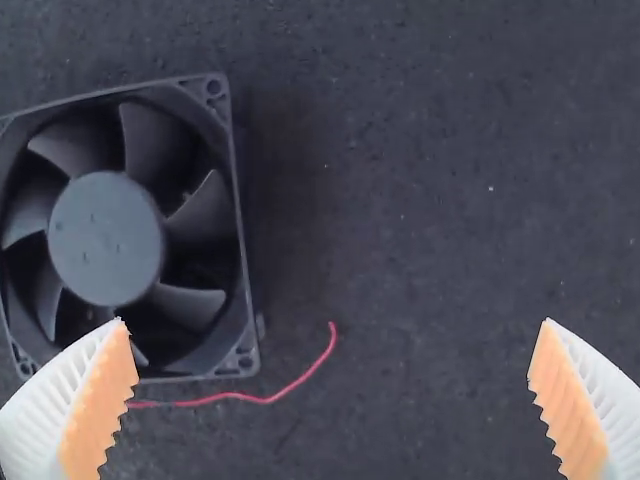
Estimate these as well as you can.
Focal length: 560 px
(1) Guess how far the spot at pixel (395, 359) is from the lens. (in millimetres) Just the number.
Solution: 204
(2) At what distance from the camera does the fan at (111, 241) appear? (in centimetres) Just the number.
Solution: 16.2
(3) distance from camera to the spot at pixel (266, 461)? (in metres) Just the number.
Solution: 0.210
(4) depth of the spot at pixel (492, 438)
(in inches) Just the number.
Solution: 8.4
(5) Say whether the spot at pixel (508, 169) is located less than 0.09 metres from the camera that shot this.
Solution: no
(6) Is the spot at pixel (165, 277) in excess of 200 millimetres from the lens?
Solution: no
